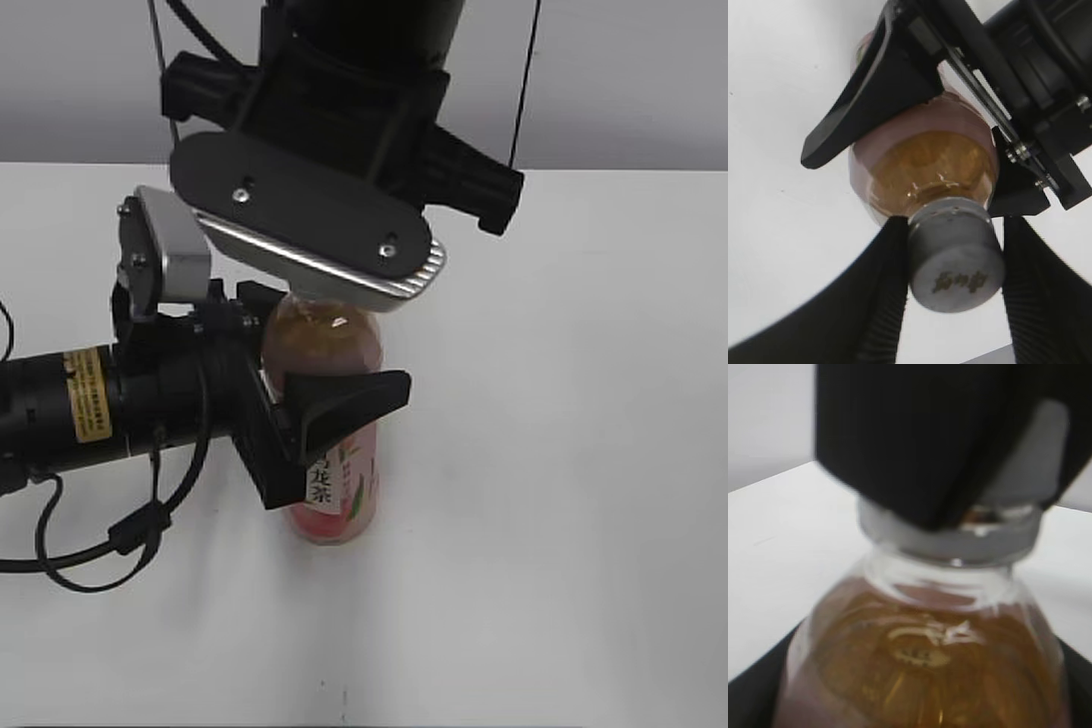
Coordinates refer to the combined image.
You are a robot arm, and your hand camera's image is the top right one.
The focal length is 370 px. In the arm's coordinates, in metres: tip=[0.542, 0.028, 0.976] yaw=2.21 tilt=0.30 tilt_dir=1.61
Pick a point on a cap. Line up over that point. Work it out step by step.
Cap: at (956, 261)
Spot straight below the gripper: (957, 246)
Error right in the image ~ -0.003 m
Error up in the image ~ 0.009 m (measured in the arm's xy plane; from this camera angle, the point appears below the landing spot)
Image right, in the arm's axes = (cos(yaw), sin(yaw)) = (cos(2.21), sin(2.21)) = (-0.597, 0.803)
Image up, in the arm's axes = (-sin(yaw), cos(yaw)) = (-0.803, -0.597)
Move = error right * image right + error up * image up = -0.003 * (-0.597, 0.803) + 0.009 * (-0.803, -0.597) = (-0.005, -0.008) m
Target = tip + move = (0.542, 0.028) + (-0.005, -0.008) = (0.537, 0.020) m
Distance to move = sqrt((-0.005)**2 + (-0.008)**2) = 0.009 m
Lined up before moving (within 0.02 m)? 0.009 < 0.02, so yes
